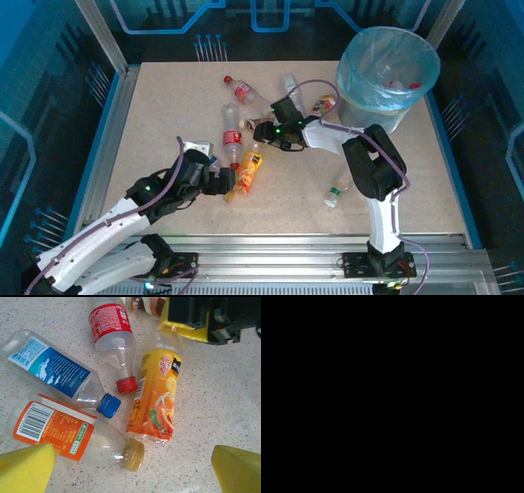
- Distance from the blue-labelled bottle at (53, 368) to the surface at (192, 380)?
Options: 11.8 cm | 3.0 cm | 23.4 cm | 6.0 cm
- 23.4 cm
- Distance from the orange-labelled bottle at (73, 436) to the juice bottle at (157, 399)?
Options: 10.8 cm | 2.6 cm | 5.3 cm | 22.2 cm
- 10.8 cm
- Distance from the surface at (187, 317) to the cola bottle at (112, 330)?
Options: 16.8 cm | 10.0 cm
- 10.0 cm
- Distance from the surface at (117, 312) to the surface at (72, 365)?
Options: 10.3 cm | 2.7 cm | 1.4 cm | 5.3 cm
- 10.3 cm
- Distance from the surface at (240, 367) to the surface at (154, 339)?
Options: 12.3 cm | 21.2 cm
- 21.2 cm
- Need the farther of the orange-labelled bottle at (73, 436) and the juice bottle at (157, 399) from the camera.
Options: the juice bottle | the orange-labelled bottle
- the juice bottle
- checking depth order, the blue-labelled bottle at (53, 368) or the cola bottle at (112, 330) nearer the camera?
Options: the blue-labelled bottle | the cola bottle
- the blue-labelled bottle
